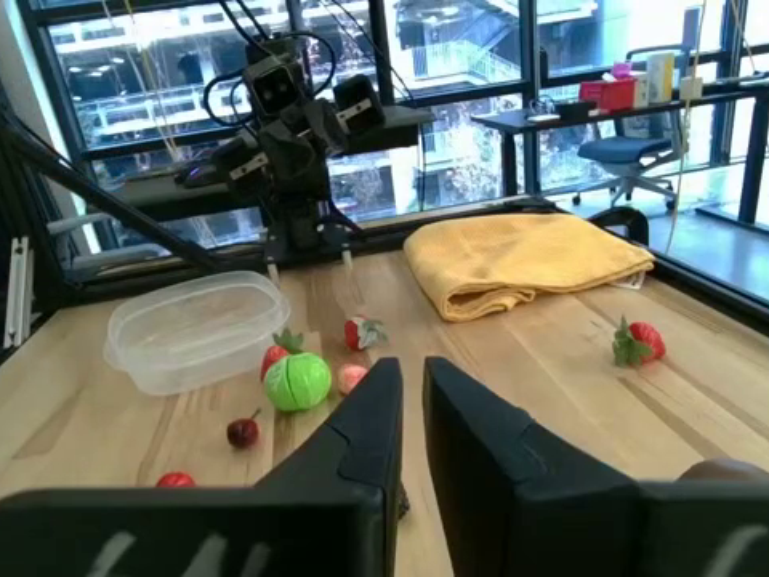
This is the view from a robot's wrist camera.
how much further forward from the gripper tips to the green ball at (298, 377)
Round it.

About 10 inches.

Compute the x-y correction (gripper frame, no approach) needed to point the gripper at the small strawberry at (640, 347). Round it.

8 inches to the right, 5 inches down.

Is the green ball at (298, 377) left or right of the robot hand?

Left.

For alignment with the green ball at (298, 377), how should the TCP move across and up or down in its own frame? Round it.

2 inches to the left, 6 inches down.

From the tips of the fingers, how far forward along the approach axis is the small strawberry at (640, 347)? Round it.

About 11 inches.

